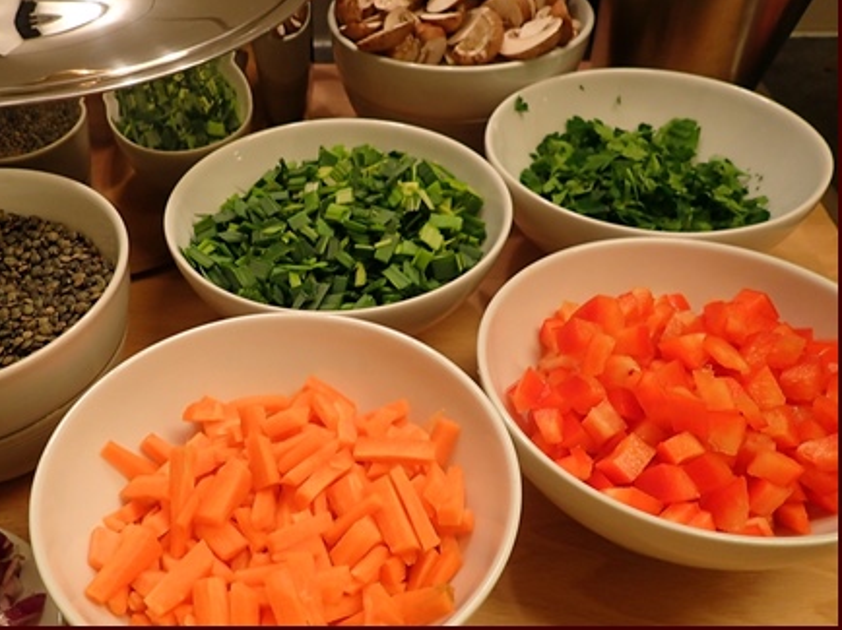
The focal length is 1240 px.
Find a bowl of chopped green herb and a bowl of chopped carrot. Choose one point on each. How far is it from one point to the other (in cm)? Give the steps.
Bowl of chopped green herb: at (338, 223), depth: about 48.6 cm
Bowl of chopped carrot: at (278, 483), depth: about 39.7 cm
Gap across the image: about 9.0 cm
Depth gap = 48.6 - 39.7 = 8.9 cm
Distance = sqrt(gap across the image^2 + depth gap^2) = sqrt(9.0^2 + 8.9^2) = 12.7 cm
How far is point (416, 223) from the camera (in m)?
0.490
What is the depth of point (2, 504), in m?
0.443
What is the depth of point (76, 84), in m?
0.458
